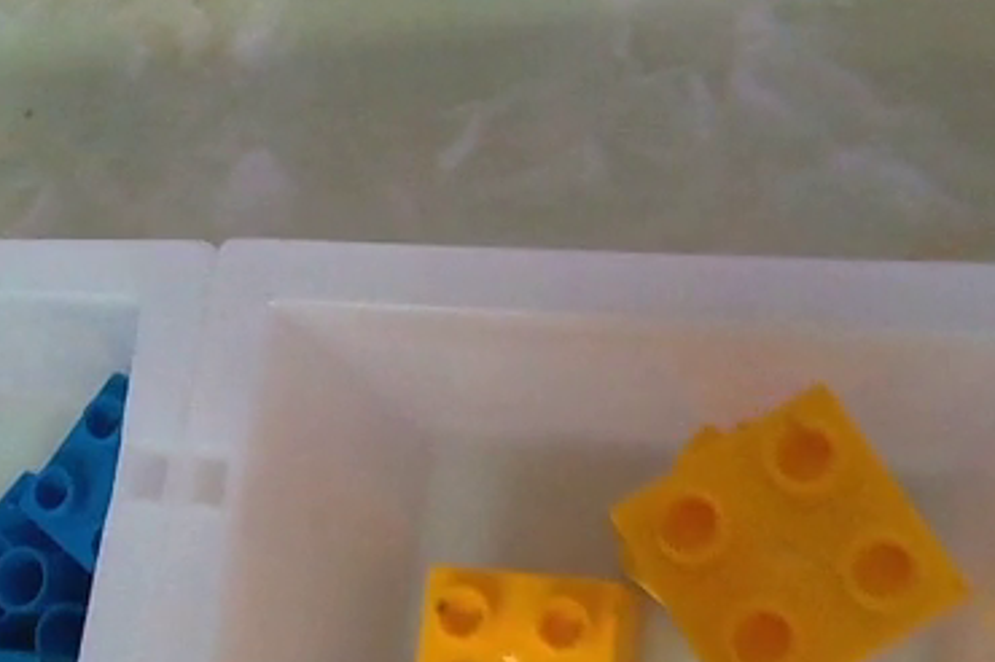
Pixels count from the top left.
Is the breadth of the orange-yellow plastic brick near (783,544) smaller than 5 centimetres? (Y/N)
Y
